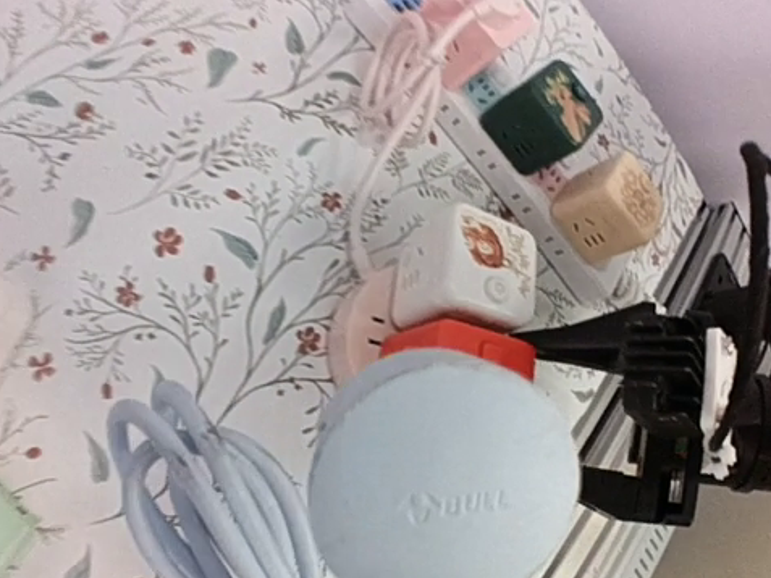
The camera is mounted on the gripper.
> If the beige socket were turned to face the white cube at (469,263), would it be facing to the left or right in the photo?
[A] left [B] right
A
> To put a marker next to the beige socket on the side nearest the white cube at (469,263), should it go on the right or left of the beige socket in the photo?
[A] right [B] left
B
